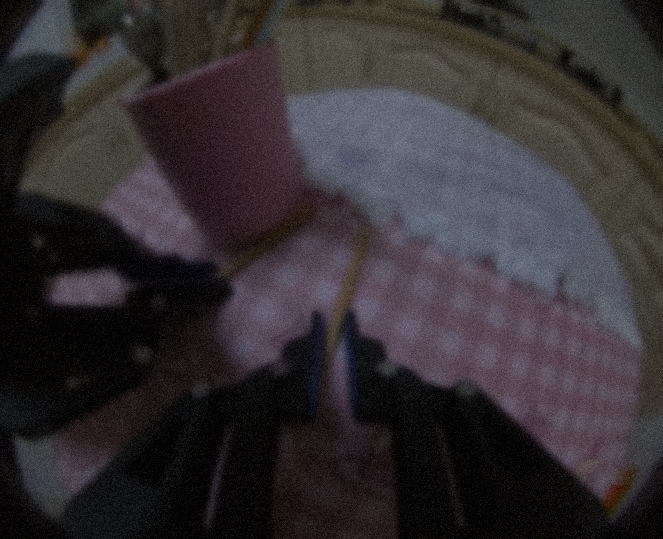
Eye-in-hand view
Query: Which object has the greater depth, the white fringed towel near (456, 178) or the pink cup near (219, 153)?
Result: the white fringed towel
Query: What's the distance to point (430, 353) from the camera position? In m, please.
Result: 0.116 m
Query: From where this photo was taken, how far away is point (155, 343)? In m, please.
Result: 0.082 m
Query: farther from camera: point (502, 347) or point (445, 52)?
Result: point (445, 52)
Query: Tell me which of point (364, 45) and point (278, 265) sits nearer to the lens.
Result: point (278, 265)
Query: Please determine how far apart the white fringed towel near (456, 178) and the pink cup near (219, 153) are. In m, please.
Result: 0.164 m
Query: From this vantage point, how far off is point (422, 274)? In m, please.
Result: 0.139 m
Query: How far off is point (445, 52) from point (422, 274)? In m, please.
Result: 0.651 m
